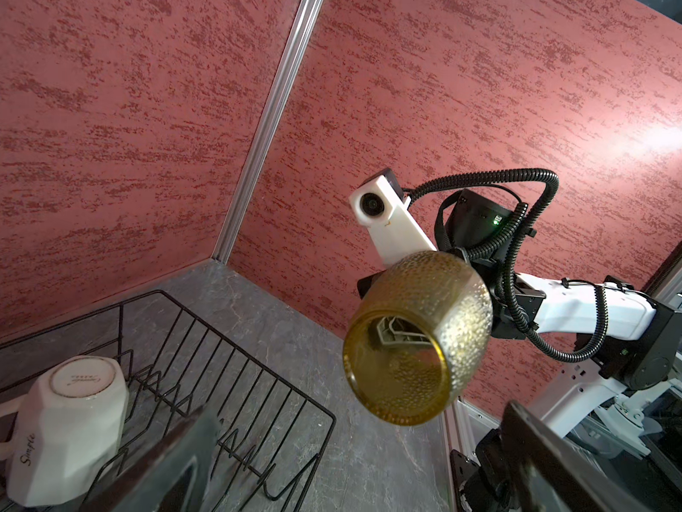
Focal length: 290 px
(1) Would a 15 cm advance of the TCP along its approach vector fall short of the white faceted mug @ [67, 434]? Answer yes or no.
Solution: no
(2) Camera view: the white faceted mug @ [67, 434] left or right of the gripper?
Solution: To grasp the white faceted mug @ [67, 434], the jaws have to slide left.
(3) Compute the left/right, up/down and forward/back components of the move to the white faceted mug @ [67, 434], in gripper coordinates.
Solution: In the end effector's own frame, reaching the white faceted mug @ [67, 434] takes a move of 25.1 cm to the left, 15.5 cm down and 9.9 cm forward.
